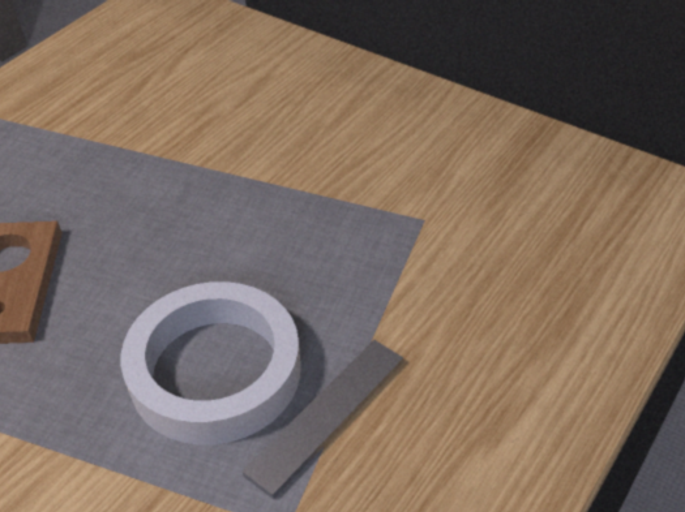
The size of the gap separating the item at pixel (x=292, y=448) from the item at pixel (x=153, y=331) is 11 millimeters.
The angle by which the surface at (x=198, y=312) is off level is 90 deg.
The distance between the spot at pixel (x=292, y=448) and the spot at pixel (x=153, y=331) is 113 millimeters.
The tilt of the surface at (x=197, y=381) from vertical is 90 deg.
